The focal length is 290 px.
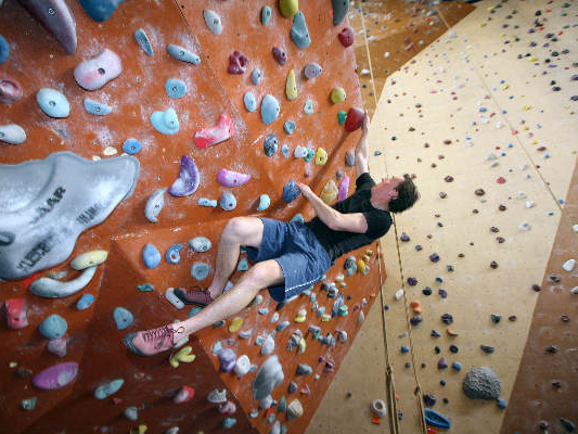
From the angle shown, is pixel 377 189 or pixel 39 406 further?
pixel 377 189

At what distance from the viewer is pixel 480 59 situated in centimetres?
358

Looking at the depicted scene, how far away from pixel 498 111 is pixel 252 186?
3080 millimetres

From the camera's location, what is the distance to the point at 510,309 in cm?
234

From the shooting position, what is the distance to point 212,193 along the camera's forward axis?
4.73 ft

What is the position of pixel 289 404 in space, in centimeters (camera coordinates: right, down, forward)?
(0, 139, 212)

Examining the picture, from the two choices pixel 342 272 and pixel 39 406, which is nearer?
pixel 39 406

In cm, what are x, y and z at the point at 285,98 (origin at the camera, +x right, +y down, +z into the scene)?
(-2, -68, 163)

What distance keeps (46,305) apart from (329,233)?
1.36 m

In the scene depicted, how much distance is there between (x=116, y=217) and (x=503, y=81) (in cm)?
409

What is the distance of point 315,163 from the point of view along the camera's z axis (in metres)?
1.97

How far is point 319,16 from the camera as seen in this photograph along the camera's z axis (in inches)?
66.0

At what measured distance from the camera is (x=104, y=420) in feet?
4.56

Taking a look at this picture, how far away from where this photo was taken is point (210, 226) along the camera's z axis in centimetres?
147

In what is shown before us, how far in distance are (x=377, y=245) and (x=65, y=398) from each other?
2349 millimetres

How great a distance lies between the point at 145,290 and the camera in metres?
1.30

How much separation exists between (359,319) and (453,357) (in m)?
0.78

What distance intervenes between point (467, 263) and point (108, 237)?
9.12 feet

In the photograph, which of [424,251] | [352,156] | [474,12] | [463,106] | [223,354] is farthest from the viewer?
[474,12]

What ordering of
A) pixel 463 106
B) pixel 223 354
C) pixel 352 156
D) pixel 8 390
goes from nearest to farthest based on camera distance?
pixel 8 390 < pixel 223 354 < pixel 352 156 < pixel 463 106

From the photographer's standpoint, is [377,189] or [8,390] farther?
[377,189]

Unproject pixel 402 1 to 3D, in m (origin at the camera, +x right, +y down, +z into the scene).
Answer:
(1.82, -3.44, 4.57)

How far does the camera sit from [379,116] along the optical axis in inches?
149
